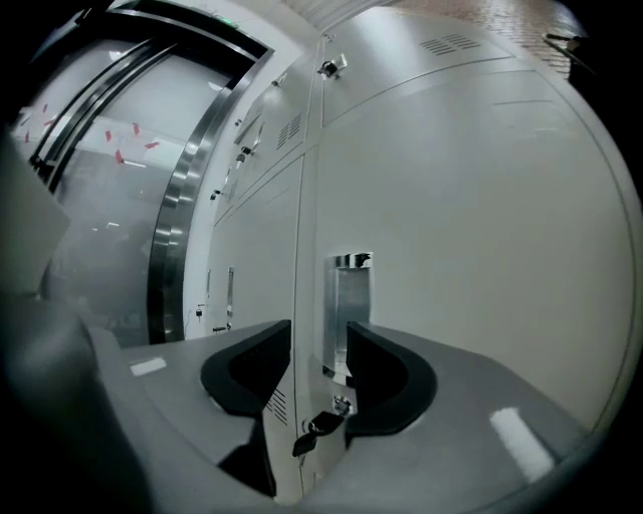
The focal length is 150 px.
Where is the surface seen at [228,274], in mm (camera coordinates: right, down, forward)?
(-225, 48, 330)

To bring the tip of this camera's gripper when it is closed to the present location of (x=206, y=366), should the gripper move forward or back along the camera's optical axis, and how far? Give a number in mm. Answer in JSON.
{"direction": "back", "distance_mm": 67}

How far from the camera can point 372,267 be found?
11.3 cm

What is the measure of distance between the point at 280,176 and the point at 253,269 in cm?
16.3

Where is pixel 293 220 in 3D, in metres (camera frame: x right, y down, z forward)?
(-0.036, -0.043, 0.187)

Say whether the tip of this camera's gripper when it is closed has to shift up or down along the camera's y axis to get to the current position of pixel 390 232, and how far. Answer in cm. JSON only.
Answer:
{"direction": "up", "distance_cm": 7.0}

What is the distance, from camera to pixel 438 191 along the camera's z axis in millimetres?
85

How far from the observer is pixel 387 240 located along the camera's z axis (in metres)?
0.108

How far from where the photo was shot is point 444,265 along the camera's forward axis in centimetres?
8.0

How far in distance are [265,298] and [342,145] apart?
8.77 inches

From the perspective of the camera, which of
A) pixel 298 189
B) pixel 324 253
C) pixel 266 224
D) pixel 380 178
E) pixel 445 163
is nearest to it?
pixel 445 163

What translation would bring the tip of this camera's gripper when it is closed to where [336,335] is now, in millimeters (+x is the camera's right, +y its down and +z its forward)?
(19, 18, 16)

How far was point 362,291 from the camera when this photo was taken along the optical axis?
11.5cm

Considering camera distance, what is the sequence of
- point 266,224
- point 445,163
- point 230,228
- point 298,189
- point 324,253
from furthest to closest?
point 230,228, point 266,224, point 298,189, point 324,253, point 445,163

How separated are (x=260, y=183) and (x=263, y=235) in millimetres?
129

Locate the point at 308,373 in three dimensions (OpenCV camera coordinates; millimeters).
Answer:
(-14, 127, 137)

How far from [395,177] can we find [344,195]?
1.96 inches

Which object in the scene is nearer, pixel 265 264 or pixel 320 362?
pixel 320 362

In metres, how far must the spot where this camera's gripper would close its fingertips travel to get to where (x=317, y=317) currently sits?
0.034

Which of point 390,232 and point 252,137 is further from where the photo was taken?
point 252,137

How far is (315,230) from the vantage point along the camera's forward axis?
0.519 ft

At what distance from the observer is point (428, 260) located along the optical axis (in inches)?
3.43

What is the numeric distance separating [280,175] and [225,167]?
608mm

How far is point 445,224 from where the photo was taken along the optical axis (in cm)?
8.2

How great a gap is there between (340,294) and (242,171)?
1.523 feet

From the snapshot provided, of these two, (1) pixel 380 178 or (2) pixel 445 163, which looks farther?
(1) pixel 380 178

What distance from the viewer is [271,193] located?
24.1 cm
